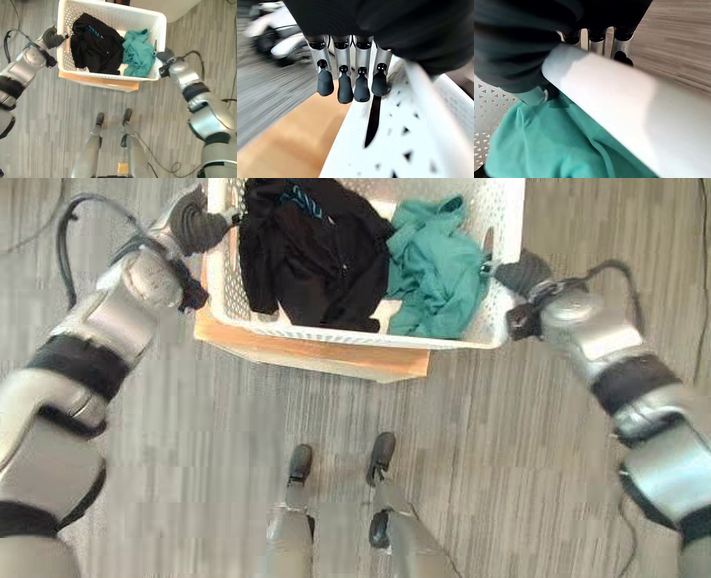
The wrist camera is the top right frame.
Operator: How much distance lies between pixel <698, 53> and pixel <646, 59>, point to point (inches)? A rough figure will do. Answer in JSON.
Robot: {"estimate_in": 7}
Operator: Which of these two is further from the camera: pixel <674, 109>, pixel <700, 7>? Answer in JSON.
Robot: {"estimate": "pixel <700, 7>"}
Operator: Please tell me the depth of pixel <698, 53> as seen from the camera. Use inches. A rough figure will do. Answer in JSON.
Robot: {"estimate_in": 21}
